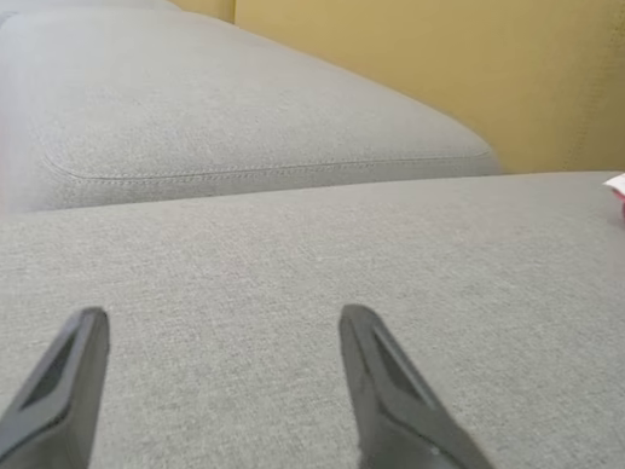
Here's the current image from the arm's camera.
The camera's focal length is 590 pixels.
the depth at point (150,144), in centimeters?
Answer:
56.4 cm
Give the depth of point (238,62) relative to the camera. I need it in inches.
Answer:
34.3 in
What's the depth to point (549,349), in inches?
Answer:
10.4 in
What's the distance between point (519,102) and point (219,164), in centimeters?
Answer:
41.7 cm
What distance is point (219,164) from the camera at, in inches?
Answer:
22.5 in
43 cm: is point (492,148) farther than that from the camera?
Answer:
Yes
